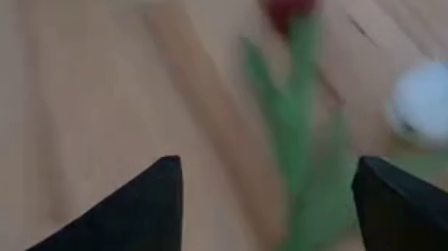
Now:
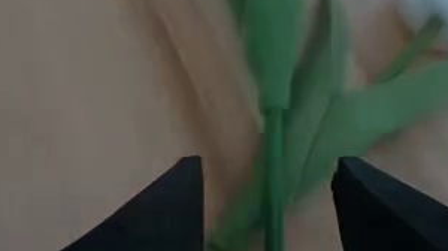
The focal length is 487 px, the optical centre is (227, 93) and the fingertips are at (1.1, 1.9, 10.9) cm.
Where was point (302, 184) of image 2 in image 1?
[320, 244]
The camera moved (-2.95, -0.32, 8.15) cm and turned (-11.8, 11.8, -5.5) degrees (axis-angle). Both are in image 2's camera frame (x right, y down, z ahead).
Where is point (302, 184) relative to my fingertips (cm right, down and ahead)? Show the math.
Same point in image 1: (320, 244)
Lens distortion: small
With the camera's turn undone = (320, 244) rotated by (11.8, -11.8, 5.5) degrees = (207, 141)
Parallax in x = 207 - 302 = -95 px
Pixels from centre = 207 - 227 = -20 px
Depth = (focal length * move right - pixels from centre * move ahead) / parallax = (487 * (-2.95) - (-20) * 8.15) / (-95) = (-1436.65 - (-163)) / (-95) = -1273.65 / (-95) = 13.4 cm
Right of the camera = (x - centre x) * depth / focal length = (302 - 227) * 13.4 / 487 = 2.1 cm
Down from the camera = (y - centre y) * depth / focal length = (184 - 93) * 13.4 / 487 = 2.5 cm
From the fingertips = (right, down, depth) - fingertips = (2.1, 2.5, 13.4) - (1.1, 1.9, 10.9) = (1.0, 0.6, 2.5) cm
Between the fingers? no
